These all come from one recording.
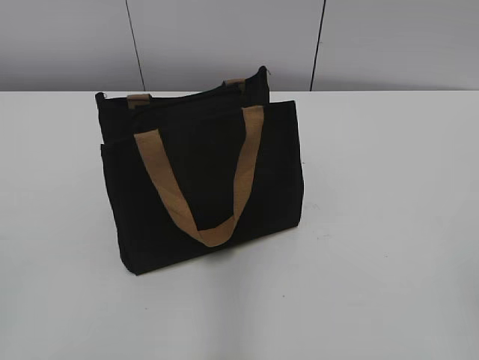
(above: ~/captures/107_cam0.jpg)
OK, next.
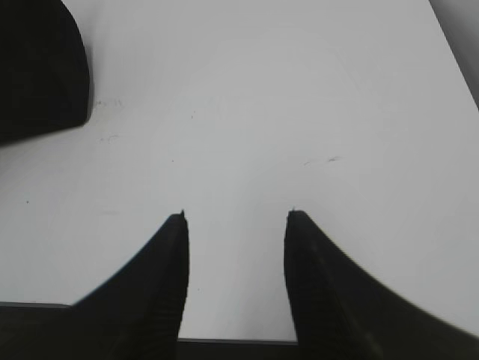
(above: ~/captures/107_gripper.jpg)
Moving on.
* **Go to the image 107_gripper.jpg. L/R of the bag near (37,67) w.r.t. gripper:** Left
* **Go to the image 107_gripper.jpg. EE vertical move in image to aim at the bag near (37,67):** Up
